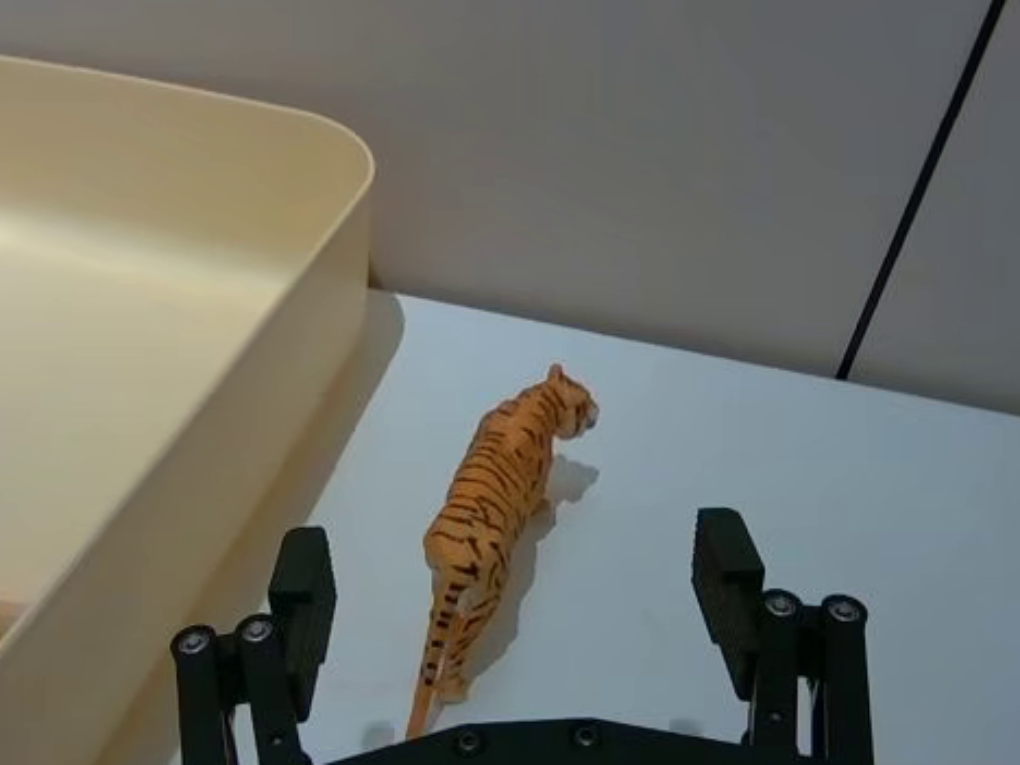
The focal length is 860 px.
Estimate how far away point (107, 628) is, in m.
0.200
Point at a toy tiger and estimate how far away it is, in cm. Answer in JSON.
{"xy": [493, 504], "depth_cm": 23.7}
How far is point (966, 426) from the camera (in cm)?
35.1
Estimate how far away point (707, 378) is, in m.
0.357
